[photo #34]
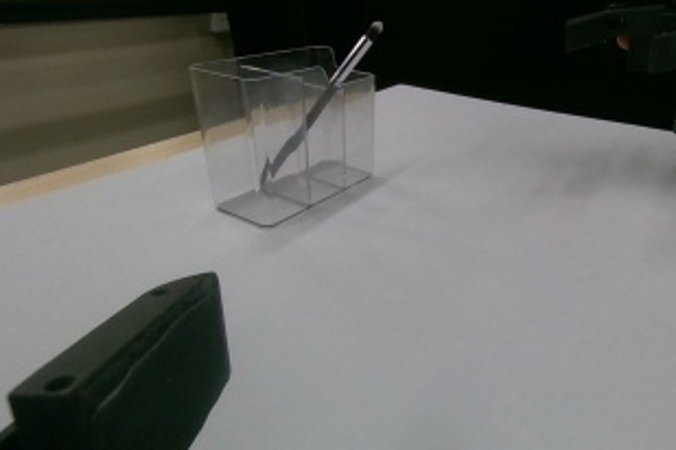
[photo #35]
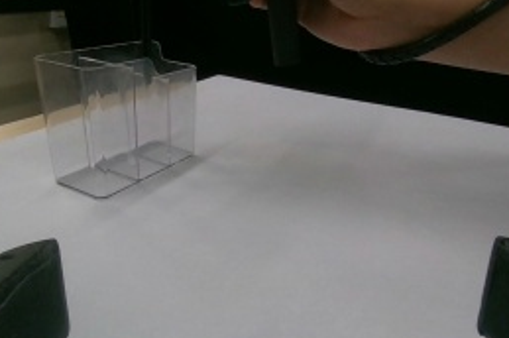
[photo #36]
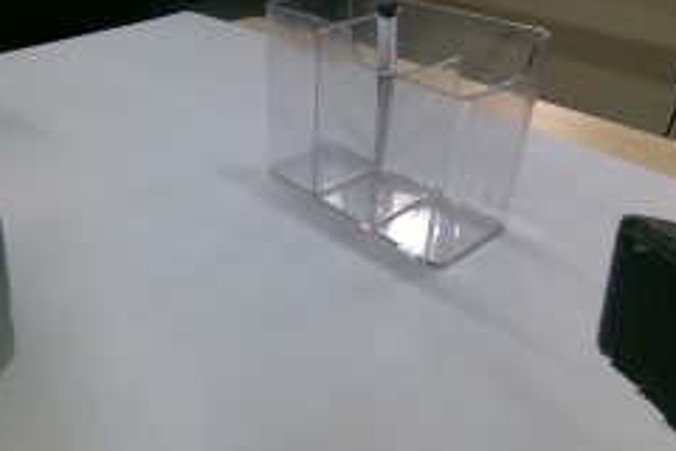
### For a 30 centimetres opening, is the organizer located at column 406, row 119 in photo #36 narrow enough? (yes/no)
yes

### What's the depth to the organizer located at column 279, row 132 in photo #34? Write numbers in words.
thirty-one centimetres

